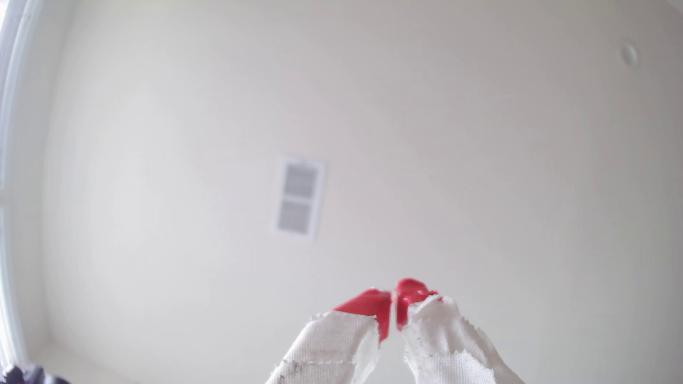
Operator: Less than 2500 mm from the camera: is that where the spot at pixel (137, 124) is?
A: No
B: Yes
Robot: B: Yes
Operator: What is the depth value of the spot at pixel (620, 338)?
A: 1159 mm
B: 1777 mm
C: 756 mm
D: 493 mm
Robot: A: 1159 mm
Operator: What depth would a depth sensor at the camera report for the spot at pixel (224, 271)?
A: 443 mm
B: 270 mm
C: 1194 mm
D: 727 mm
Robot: C: 1194 mm
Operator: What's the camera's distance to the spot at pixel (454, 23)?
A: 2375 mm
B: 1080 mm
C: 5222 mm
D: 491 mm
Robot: B: 1080 mm
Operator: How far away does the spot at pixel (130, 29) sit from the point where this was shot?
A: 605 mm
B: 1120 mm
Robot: B: 1120 mm
